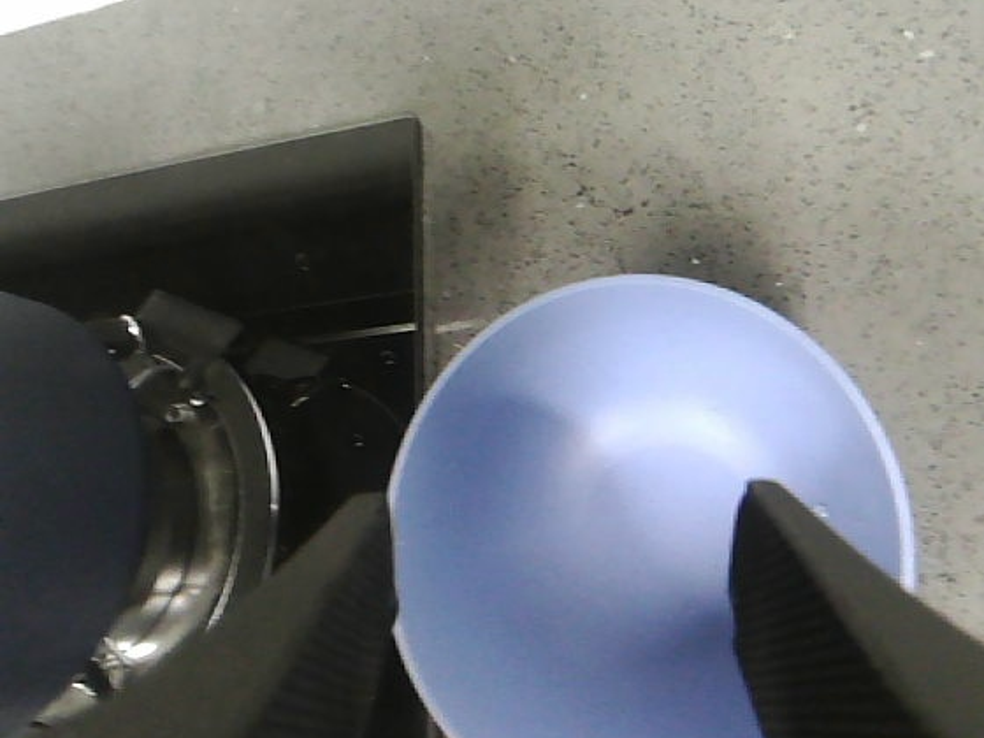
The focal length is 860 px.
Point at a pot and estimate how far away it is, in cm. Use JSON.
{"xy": [53, 508], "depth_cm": 25.7}
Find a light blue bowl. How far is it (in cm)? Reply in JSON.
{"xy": [651, 508], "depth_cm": 30.2}
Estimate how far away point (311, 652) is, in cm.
8.2
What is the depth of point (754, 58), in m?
0.347
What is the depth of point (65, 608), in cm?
26.4
